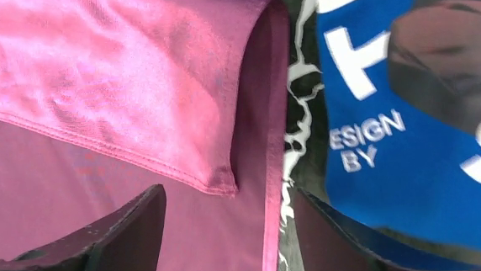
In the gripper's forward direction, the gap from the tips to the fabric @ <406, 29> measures 0.02 m.
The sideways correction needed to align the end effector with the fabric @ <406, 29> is 0.06 m to the right.
